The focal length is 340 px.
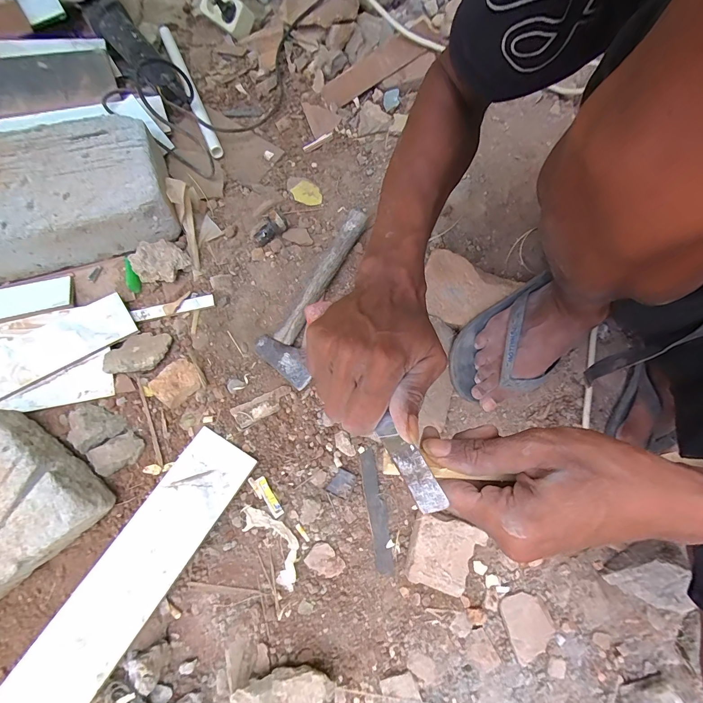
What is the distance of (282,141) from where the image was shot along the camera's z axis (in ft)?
2.116

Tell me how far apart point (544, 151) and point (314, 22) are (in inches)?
19.48

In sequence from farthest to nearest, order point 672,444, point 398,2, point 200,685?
1. point 398,2
2. point 672,444
3. point 200,685

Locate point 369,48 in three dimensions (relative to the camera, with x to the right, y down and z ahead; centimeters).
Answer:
(3.5, -59.0, 67.0)

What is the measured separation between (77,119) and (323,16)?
1.553 ft

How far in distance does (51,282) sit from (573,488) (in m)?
0.707

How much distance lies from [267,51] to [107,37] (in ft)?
0.917

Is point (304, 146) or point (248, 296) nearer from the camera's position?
point (248, 296)

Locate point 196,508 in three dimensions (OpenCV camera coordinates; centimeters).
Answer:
(-21.0, 21.2, 46.6)

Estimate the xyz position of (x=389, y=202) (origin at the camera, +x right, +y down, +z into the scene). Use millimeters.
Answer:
(34, -130, 302)

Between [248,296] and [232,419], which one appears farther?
[248,296]

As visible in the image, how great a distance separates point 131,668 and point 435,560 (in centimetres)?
39.6

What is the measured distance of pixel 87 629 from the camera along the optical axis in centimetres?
41.2

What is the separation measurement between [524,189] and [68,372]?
0.772m

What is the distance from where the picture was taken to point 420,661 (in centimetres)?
45.5

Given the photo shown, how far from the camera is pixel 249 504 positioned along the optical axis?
48.6cm

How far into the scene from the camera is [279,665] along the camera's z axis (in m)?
0.442

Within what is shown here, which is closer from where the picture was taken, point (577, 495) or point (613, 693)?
point (577, 495)

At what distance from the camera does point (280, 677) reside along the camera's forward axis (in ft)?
1.357

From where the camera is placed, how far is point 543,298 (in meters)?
0.465

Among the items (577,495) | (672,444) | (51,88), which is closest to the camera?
(577,495)

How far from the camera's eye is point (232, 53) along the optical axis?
0.678 metres

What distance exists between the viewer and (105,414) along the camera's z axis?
0.505 m
